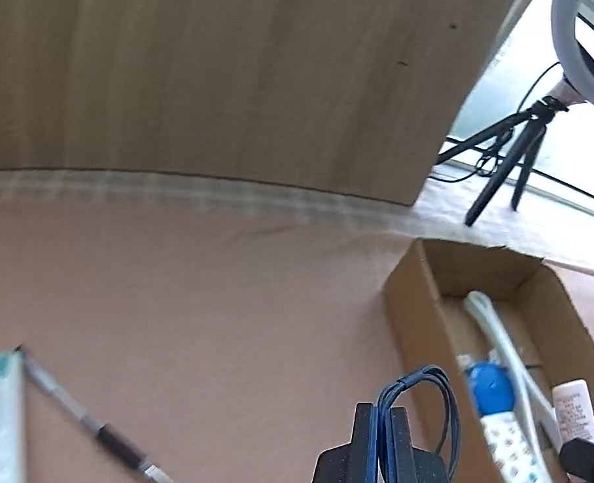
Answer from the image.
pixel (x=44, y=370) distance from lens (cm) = 21.4
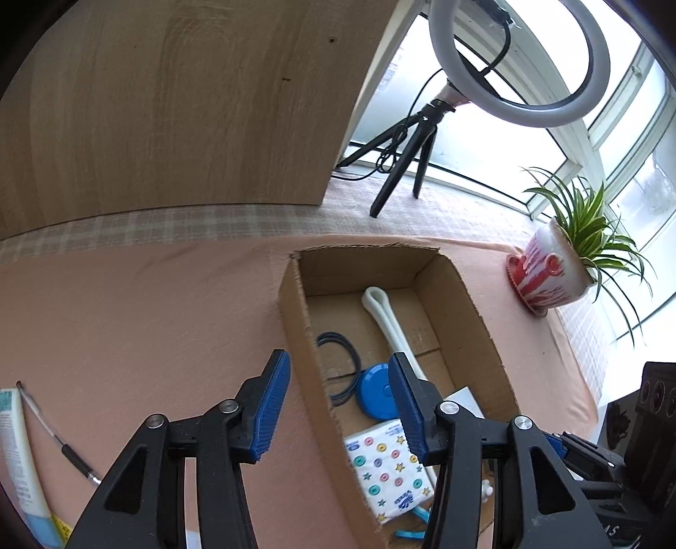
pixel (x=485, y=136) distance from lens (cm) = 48.6
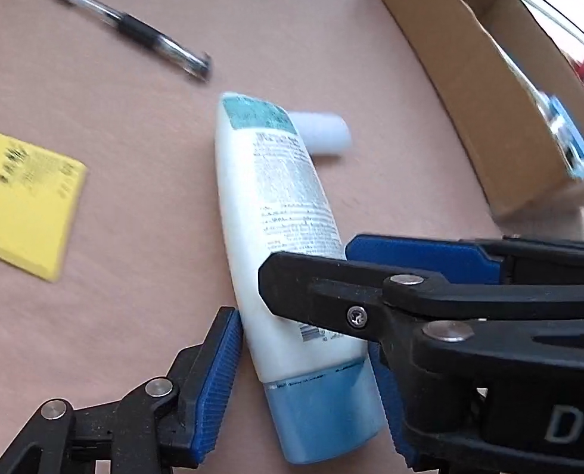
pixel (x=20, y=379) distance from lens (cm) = 9.7
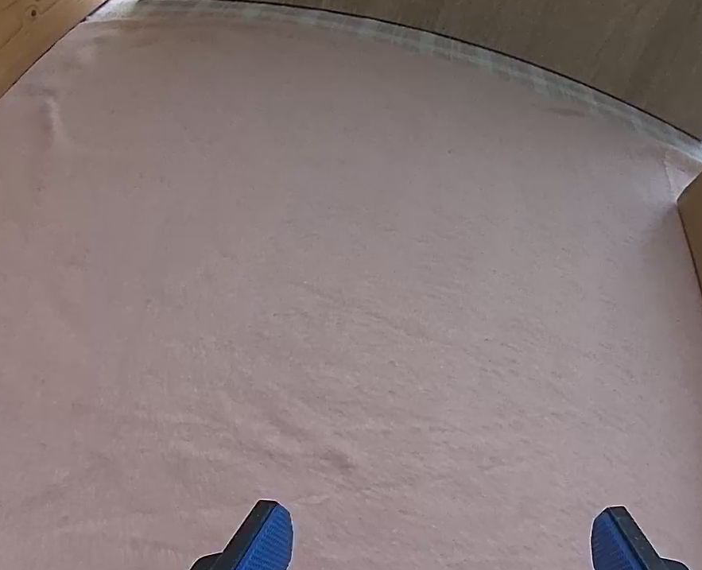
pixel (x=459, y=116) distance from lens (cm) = 30.5
